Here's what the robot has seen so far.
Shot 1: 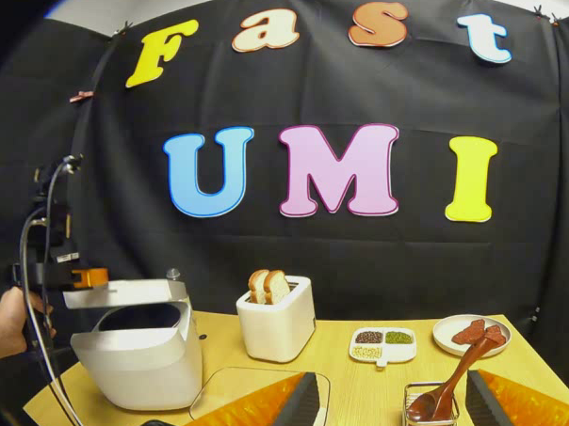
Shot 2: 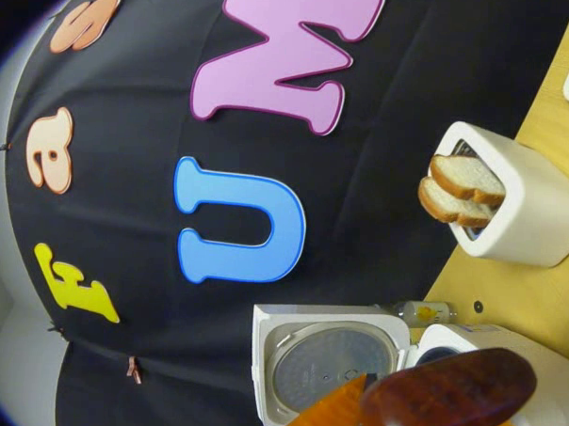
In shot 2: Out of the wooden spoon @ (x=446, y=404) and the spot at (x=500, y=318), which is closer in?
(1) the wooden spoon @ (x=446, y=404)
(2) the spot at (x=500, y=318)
1
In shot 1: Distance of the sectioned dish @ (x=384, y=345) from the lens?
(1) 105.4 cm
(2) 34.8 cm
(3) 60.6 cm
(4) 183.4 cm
3
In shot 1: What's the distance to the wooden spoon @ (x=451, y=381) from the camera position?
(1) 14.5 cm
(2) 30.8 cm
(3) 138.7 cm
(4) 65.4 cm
2
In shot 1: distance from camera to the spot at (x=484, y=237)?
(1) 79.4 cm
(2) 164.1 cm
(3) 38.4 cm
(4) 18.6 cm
1
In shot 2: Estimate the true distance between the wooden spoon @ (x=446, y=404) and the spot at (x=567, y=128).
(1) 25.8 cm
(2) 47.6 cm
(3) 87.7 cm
2
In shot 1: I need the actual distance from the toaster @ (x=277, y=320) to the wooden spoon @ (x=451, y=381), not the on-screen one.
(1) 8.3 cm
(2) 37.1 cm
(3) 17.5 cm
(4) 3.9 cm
2
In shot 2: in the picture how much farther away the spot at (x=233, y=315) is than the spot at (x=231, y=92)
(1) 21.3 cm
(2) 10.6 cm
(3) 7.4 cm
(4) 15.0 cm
4
